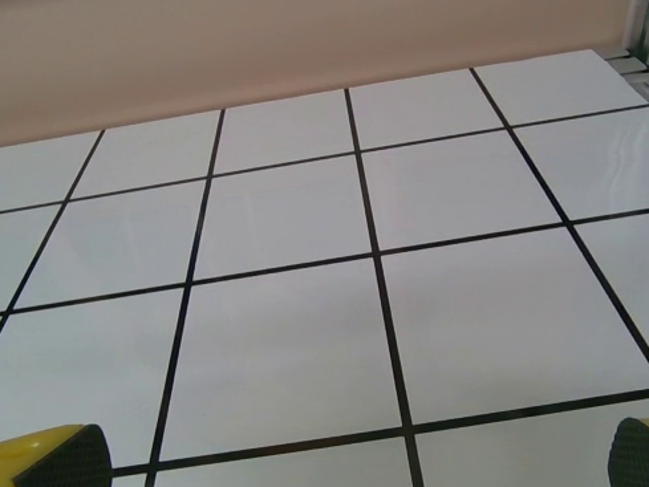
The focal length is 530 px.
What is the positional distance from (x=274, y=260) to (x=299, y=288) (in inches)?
1.08

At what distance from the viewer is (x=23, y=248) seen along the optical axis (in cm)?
32.8

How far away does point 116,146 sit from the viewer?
0.408 m

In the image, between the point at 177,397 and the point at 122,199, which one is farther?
the point at 122,199

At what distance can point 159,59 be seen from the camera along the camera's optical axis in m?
0.439

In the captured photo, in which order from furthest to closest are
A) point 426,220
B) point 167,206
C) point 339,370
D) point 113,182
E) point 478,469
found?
point 113,182, point 167,206, point 426,220, point 339,370, point 478,469

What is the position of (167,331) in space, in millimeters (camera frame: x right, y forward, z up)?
(-76, 257, -43)

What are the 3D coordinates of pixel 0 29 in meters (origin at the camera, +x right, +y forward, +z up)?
(-0.252, 0.421, 0.166)

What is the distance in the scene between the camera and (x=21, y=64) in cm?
43.8

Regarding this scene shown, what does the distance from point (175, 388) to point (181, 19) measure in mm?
310

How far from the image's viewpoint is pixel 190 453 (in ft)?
0.673

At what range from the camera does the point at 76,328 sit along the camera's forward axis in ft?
0.880

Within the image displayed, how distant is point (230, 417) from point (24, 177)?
286 millimetres

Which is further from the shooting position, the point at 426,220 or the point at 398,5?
the point at 398,5

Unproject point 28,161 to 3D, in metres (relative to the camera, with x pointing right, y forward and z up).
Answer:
(-0.228, 0.415, 0.063)

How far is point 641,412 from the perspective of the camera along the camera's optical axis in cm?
18.5

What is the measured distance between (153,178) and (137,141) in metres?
0.063

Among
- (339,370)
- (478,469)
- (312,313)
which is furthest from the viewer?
(312,313)

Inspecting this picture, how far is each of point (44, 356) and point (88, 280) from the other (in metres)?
0.051

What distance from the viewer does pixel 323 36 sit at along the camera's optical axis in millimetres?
433

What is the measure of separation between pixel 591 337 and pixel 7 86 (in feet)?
1.556

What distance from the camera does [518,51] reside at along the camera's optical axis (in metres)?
0.443

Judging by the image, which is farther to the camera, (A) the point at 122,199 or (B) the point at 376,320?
(A) the point at 122,199
